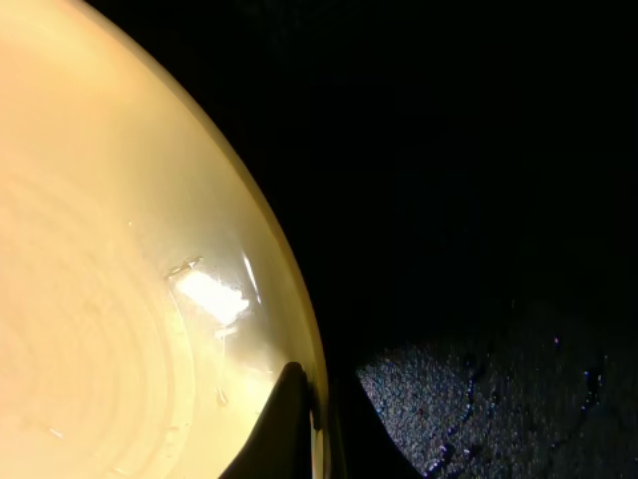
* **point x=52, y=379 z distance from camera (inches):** 4.0
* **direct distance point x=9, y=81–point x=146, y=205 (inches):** 1.5
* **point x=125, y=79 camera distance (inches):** 3.3
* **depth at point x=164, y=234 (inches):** 3.5
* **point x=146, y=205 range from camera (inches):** 3.5
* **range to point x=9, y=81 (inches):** 3.3
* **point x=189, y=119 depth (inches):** 3.3
